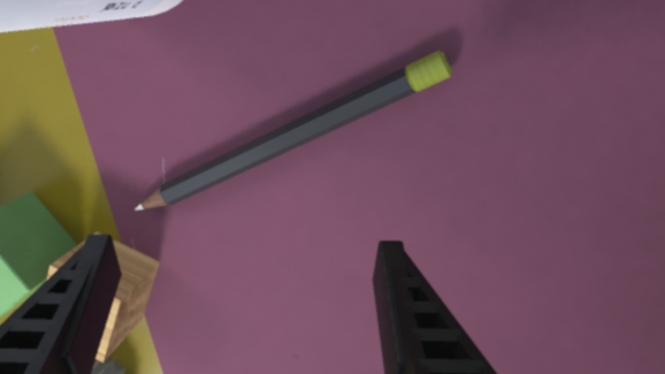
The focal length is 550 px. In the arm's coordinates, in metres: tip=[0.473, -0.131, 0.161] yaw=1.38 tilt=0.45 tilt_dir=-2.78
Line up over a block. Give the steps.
Block: pixel (1, 258)
Going straight down, the gripper lands at: (303, 177)
Gap right in the image ≈ -0.101 m
Gap up in the image ≈ -0.031 m
Image right, in the arm's axes = (cos(yaw), sin(yaw)) = (cos(1.38), sin(1.38)) = (0.190, 0.982)
Image up, in the arm's axes = (-sin(yaw), cos(yaw)) = (-0.982, 0.190)
Move = gap right × image right + gap up × image up = -0.101 × (0.190, 0.982) + (-0.031) × (-0.982, 0.190) = (0.011, -0.105) m
Target = tip + move = (0.473, -0.131) + (0.011, -0.105) = (0.484, -0.236) m
Distance to move = √(0.011² + (-0.105)²) = 0.106 m
Lined up before the move (within 0.02 m)? 0.106 ≥ 0.02, so no
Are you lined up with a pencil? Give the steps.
Pencil: pixel (304, 129)
Going straight down, the gripper lands at: (303, 177)
Gap right in the image ≈ 0.001 m
Gap up in the image ≈ 0.019 m
Image right, in the arm's axes = (cos(yaw), sin(yaw)) = (cos(1.38), sin(1.38)) = (0.190, 0.982)
Image up, in the arm's axes = (-sin(yaw), cos(yaw)) = (-0.982, 0.190)
Move = gap right × image right + gap up × image up = 0.001 × (0.190, 0.982) + 0.019 × (-0.982, 0.190) = (-0.018, 0.005) m
Target = tip + move = (0.473, -0.131) + (-0.018, 0.005) = (0.455, -0.126) m
Distance to move = √((-0.018)² + 0.005²) = 0.019 m
Lined up (within 0.02 m)? 0.019 < 0.02, so yes
